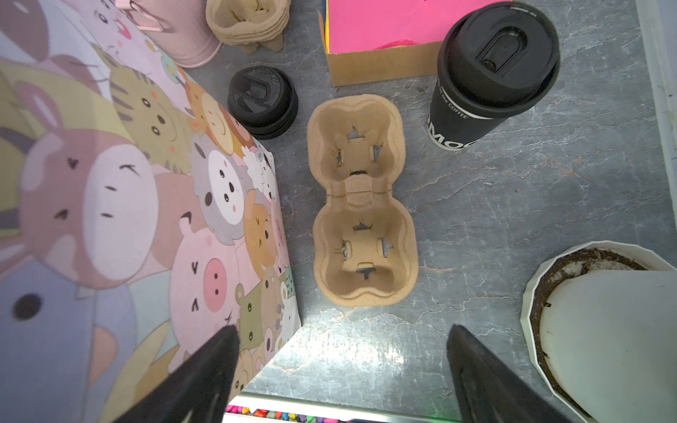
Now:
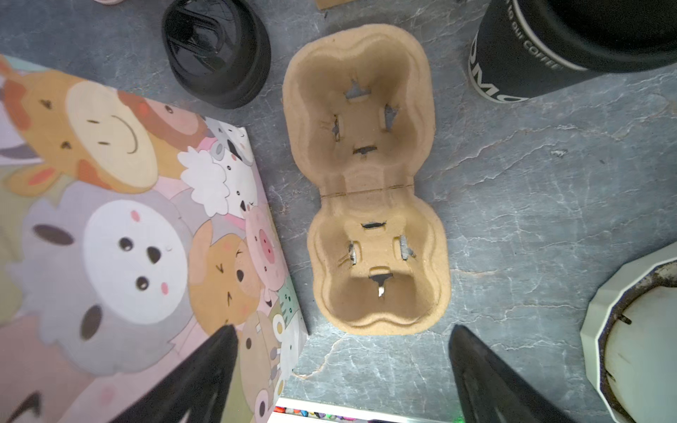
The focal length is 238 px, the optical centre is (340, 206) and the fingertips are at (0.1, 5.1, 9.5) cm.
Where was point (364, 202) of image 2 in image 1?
[357, 200]
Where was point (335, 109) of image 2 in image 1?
[339, 145]
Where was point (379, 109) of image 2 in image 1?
[369, 147]
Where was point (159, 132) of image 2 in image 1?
[233, 131]
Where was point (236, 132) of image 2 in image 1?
[267, 152]
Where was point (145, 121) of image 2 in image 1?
[228, 123]
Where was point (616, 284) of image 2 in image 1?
[537, 276]
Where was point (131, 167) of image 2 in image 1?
[223, 141]
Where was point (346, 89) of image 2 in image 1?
[348, 132]
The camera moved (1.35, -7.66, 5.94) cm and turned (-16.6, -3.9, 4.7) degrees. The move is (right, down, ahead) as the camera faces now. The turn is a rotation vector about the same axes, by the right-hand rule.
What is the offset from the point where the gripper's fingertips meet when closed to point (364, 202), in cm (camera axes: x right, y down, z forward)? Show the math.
Match in image 1: (357, 200)
Lens distortion: small
With the camera's turn undone = (357, 200) rotated by (16.6, 3.9, -4.7) degrees = (371, 126)
Disparity in y = 126 - 202 = -76 px
Pixels from centre = 126 - 206 = -80 px
Depth = (focal length * move down - pixels from centre * move ahead) / disparity = (238 * (-7.66) - (-80) * 5.94) / (-76) = (-1823.08 - (-475.2)) / (-76) = -1347.88 / (-76) = 17.7 cm
Right of the camera = (x - centre x) * depth / focal length = (364 - 340) * 17.7 / 238 = 1.8 cm
Down from the camera = (y - centre y) * depth / focal length = (202 - 206) * 17.7 / 238 = -0.3 cm
From the fingertips = (right, down, depth) - fingertips = (1.8, -0.3, 17.7) - (0.1, 5.1, 9.5) = (1.7, -5.4, 8.2) cm
Would the fingertips close on that exact spot? no
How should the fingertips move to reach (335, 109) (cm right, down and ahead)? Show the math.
Match in image 1: (339, 145)
Lens distortion: small
With the camera's turn undone = (339, 145) rotated by (16.6, 3.9, -4.7) degrees = (347, 63)
Disparity in y = 63 - 109 = -46 px
Pixels from centre = 63 - 206 = -143 px
Depth = (focal length * move down - pixels from centre * move ahead) / disparity = (238 * (-7.66) - (-143) * 5.94) / (-46) = (-1823.08 - (-849.42)) / (-46) = -973.66 / (-46) = 21.2 cm
Right of the camera ≈ -0.5 cm
Down from the camera ≈ -8.0 cm
From the fingertips = (right, down, depth) - fingertips = (-0.5, -8.0, 21.2) - (0.1, 5.1, 9.5) = (-0.6, -13.1, 11.7) cm
Would the fingertips close on that exact spot? no
